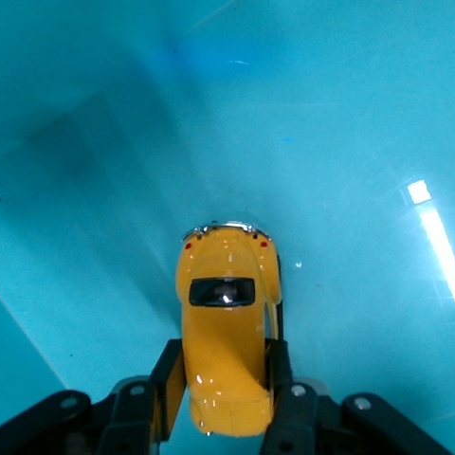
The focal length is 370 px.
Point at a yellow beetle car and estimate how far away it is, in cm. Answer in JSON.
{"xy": [227, 275], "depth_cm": 14.6}
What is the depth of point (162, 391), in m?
0.122
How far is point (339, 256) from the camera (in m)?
0.170
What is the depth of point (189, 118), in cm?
16.0
